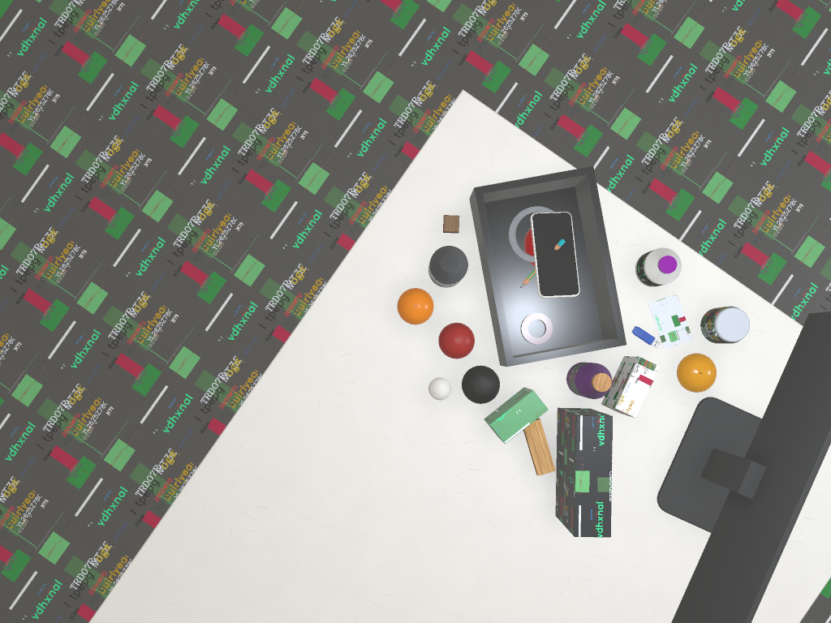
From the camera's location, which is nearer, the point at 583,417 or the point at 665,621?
the point at 583,417

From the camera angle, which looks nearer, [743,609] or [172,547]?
[743,609]

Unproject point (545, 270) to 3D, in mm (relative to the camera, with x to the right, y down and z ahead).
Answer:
(216, -68, 2285)

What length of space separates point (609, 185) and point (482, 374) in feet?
3.12

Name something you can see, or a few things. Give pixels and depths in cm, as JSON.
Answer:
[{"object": "bottle", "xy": [448, 266], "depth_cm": 222.8}, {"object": "card", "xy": [670, 321], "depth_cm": 243.2}]

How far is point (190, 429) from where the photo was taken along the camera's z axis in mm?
3141

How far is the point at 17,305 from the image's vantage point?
314.5 centimetres

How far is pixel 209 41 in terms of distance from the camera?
3164mm

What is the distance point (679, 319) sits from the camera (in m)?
2.43

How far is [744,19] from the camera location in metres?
3.18

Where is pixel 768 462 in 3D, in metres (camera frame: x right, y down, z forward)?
(0.553, 0.237, 2.152)

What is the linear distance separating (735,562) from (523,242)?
67.6 cm

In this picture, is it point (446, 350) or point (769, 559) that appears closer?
point (769, 559)

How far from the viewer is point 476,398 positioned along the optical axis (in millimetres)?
2371

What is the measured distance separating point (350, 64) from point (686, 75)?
0.77 m

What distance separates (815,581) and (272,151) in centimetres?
152.4

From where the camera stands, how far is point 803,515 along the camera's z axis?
242.5cm

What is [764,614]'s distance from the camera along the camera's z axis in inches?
95.29
